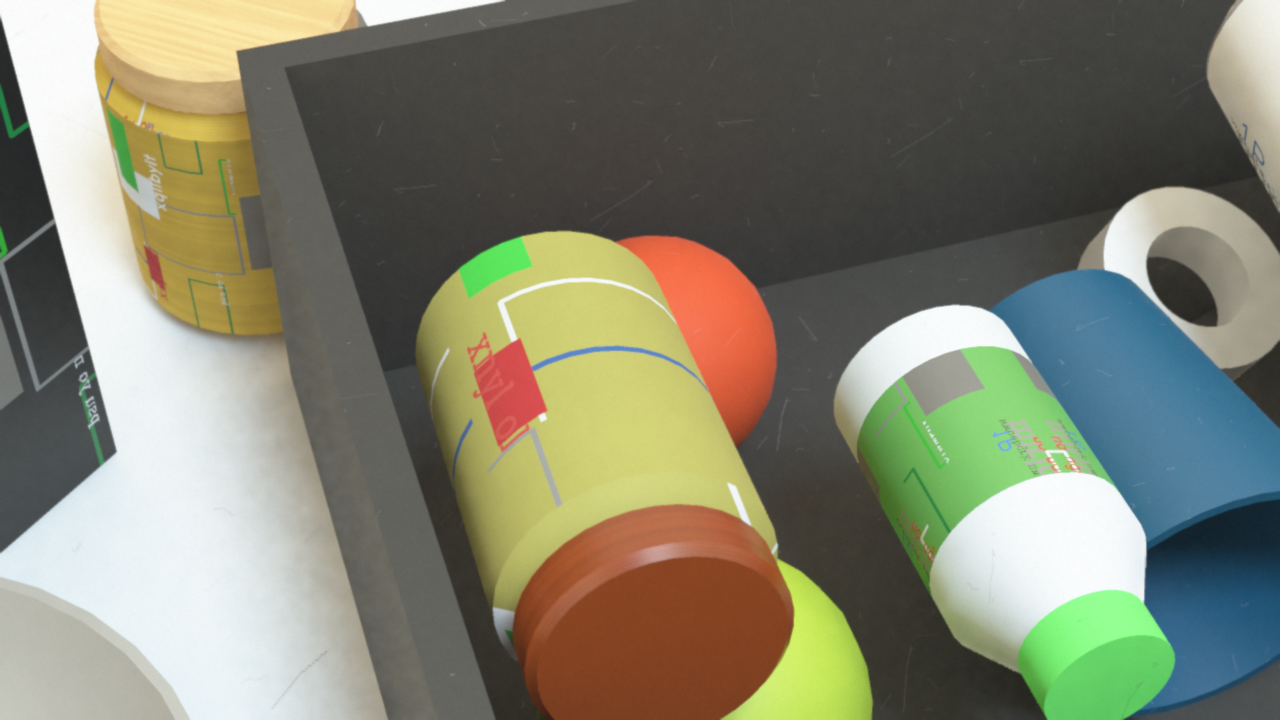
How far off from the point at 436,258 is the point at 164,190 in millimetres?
78

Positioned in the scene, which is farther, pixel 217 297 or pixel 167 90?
pixel 217 297

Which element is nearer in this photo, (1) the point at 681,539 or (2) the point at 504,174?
(1) the point at 681,539

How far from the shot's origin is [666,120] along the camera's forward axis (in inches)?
22.91

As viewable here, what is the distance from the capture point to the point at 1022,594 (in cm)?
44.3

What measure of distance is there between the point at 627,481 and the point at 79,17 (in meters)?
0.409

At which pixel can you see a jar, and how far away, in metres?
[600,486], 0.409 metres

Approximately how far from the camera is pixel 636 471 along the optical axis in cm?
41.1

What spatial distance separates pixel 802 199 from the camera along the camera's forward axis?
0.621m

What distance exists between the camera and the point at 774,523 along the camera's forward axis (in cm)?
57.8

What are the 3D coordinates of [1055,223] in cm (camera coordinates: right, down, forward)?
(13.1, -4.3, 66.3)

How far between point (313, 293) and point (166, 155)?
125 millimetres

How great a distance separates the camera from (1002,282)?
25.37 inches

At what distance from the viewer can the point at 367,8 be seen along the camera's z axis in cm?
74.4

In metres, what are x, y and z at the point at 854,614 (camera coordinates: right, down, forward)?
(0.057, 0.068, 0.557)

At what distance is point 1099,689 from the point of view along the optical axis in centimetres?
44.1

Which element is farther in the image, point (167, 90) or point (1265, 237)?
point (1265, 237)

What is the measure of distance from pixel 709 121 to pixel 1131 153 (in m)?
0.148
